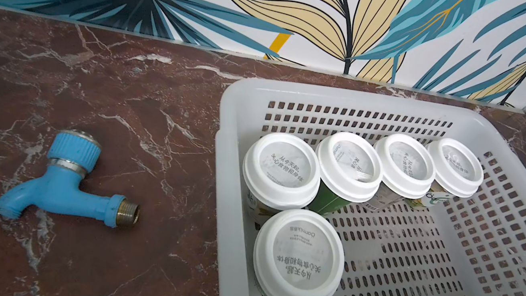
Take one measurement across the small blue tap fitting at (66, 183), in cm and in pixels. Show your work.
True size ~ 7.1 cm
Endpoints: (64, 214), (71, 130)
Size in the image = sqrt((71 - 64)**2 + (214 - 130)**2) = 84 px
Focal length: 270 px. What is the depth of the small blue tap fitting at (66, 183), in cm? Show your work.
Distance from the camera = focal length * true size / size in the image = 270 * 7.1 / 84 = 22.8 cm
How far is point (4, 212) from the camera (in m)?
0.22
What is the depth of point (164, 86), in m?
0.36
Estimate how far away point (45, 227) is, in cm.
23.8
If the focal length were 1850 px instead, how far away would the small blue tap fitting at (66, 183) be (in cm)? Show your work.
Distance from the camera = focal length * true size / size in the image = 1850 * 7.1 / 84 = 156.4 cm
